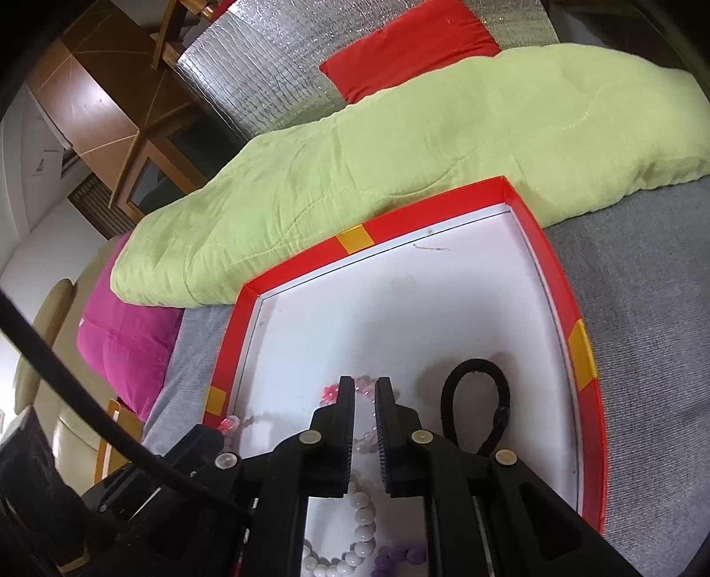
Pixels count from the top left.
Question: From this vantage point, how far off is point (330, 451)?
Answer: Approximately 7.4cm.

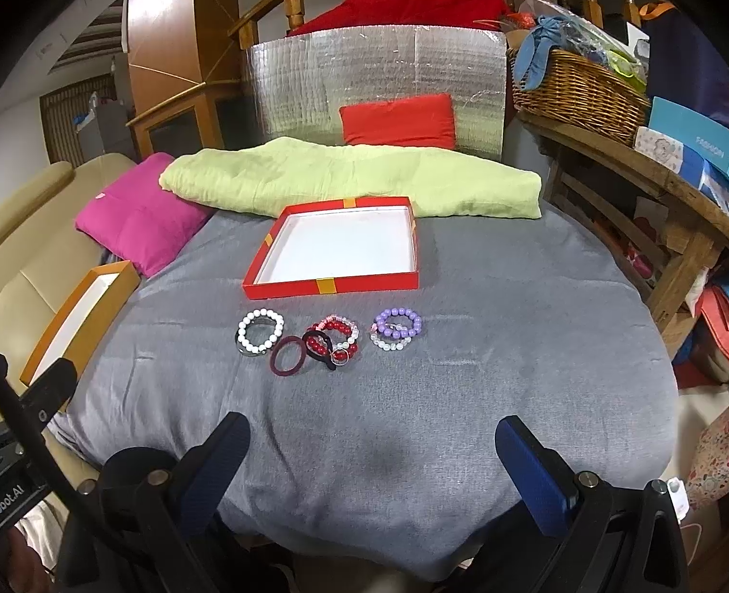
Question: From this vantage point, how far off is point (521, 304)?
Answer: Approximately 37.8cm.

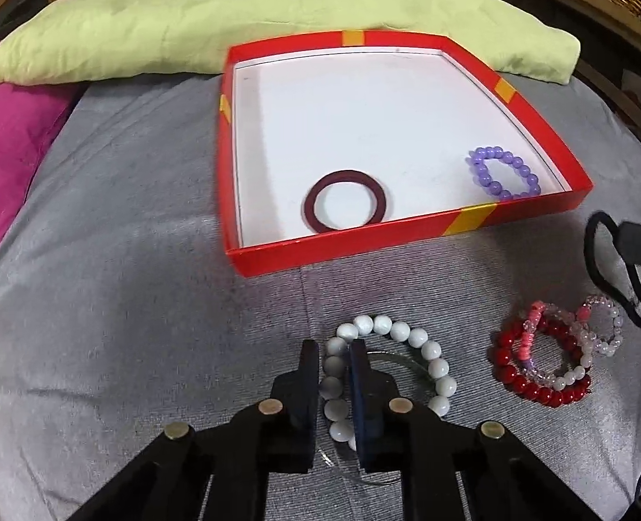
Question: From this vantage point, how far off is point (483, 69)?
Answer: Approximately 24.3cm.

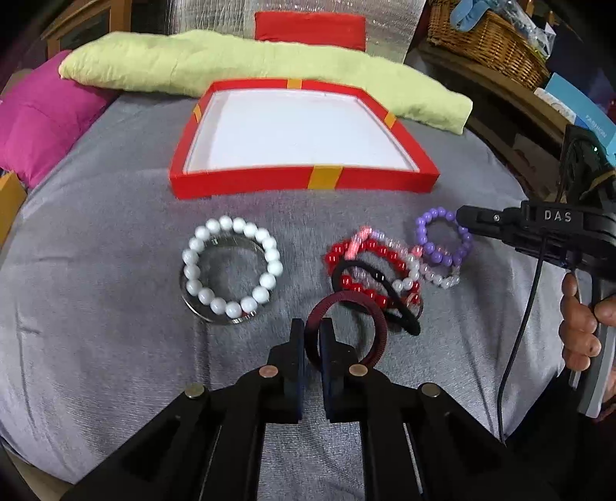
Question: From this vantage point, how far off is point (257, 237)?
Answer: Approximately 15.9cm.

